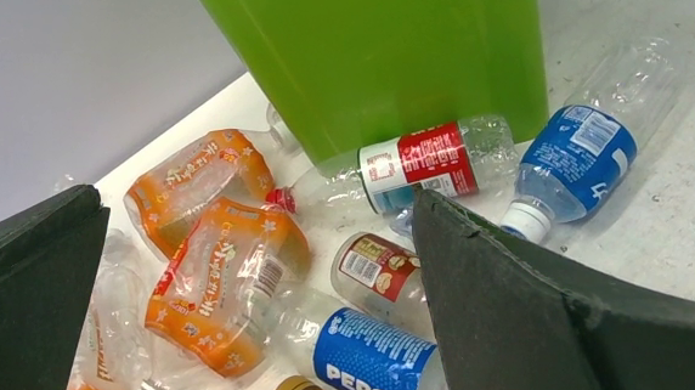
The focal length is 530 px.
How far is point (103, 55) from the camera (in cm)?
69.2
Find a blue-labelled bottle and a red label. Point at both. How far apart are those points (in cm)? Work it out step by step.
Blue-labelled bottle: pixel (581, 154), depth ≈ 37.6 cm
Red label: pixel (377, 264), depth ≈ 39.7 cm
Difference in the image plane ≈ 16.6 cm
Depth difference = 39.7 - 37.6 = 2.1 cm
Total distance = sqrt(difference in the image plane^2 + depth difference^2) = sqrt(16.6^2 + 2.1^2) = 16.7 cm
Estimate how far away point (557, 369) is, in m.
0.071
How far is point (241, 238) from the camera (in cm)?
46.4
